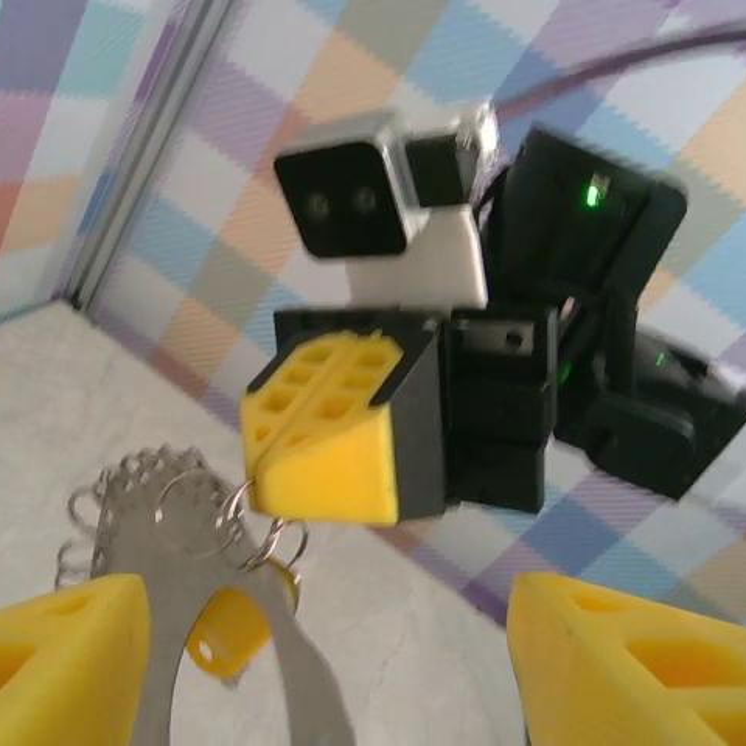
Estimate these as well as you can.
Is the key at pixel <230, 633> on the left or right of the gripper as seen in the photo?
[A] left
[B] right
A
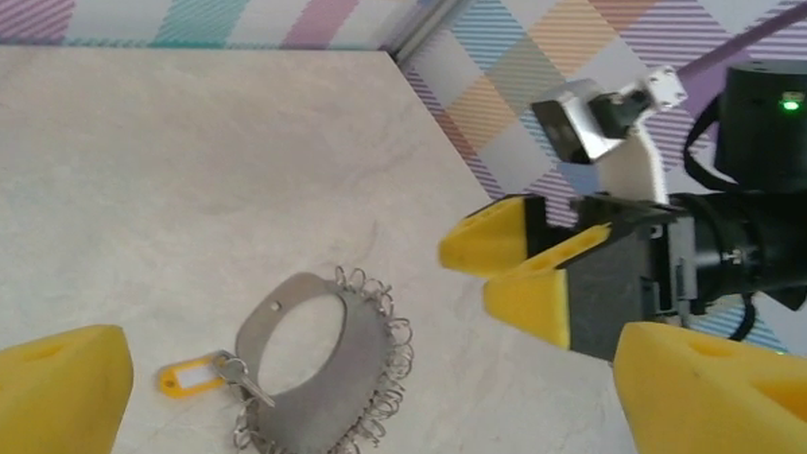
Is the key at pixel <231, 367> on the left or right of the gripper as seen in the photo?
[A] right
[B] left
B
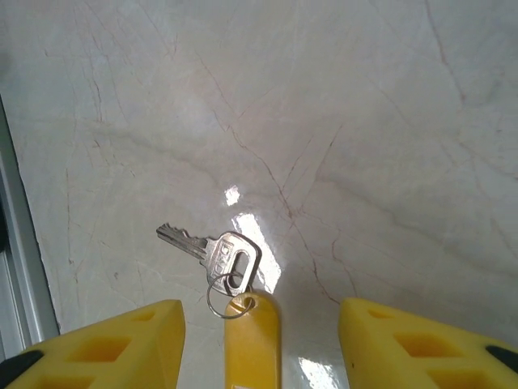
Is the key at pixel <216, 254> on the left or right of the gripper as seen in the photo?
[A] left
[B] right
A
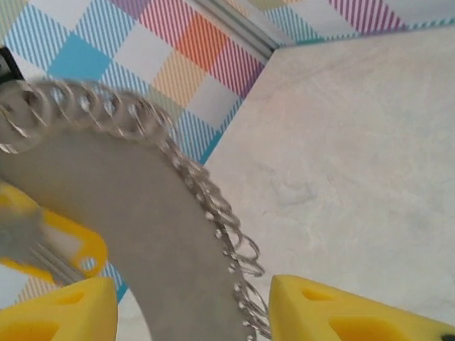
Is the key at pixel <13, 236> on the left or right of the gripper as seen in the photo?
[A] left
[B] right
A
